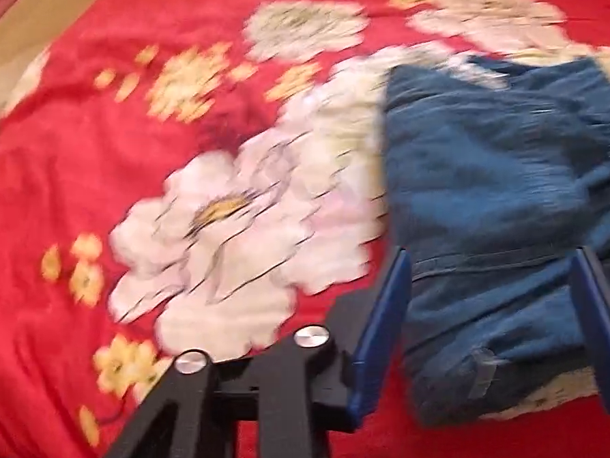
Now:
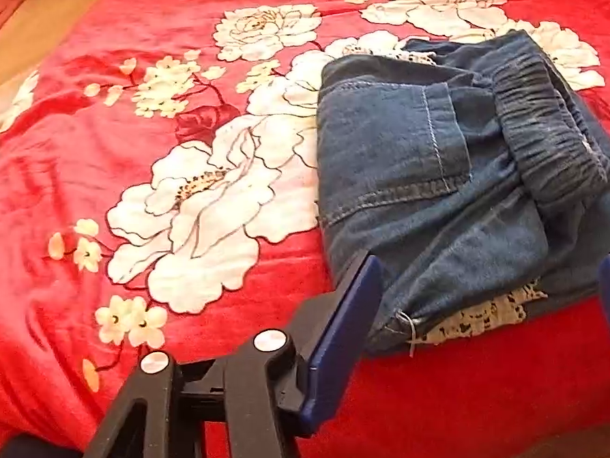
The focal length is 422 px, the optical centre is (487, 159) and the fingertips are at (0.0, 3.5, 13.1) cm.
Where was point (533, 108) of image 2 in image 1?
out of view
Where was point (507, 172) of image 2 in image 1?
out of view
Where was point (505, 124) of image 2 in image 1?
out of view
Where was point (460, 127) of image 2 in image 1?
[565, 168]
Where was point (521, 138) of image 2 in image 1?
out of view
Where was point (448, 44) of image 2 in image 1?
[513, 65]
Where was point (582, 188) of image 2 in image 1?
out of view
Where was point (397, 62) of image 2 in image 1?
[472, 83]
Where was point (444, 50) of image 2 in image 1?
[512, 72]
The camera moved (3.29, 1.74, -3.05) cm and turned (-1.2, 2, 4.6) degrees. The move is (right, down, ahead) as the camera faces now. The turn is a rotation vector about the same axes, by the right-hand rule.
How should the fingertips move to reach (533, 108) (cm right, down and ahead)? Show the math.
In image 1: out of view, so can't triangulate
Depth ≈ 21.7 cm
Right of the camera = (x - centre x) · depth / focal length = (533 - 487) · 21.7 / 422 = 2.4 cm
Down from the camera = (y - centre y) · depth / focal length = (108 - 159) · 21.7 / 422 = -2.6 cm
From the fingertips = (right, down, depth) - fingertips = (2.4, -2.6, 21.7) - (0.0, 3.5, 13.1) = (2.4, -6.1, 8.6) cm
Between the fingers? no
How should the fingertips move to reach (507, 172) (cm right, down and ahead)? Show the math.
In image 1: out of view, so can't triangulate
Depth ≈ 19.9 cm
Right of the camera = (x - centre x) · depth / focal length = (507 - 487) · 19.9 / 422 = 0.9 cm
Down from the camera = (y - centre y) · depth / focal length = (172 - 159) · 19.9 / 422 = 0.6 cm
From the fingertips = (right, down, depth) - fingertips = (0.9, 0.6, 19.9) - (0.0, 3.5, 13.1) = (0.9, -2.9, 6.8) cm
Between the fingers? no
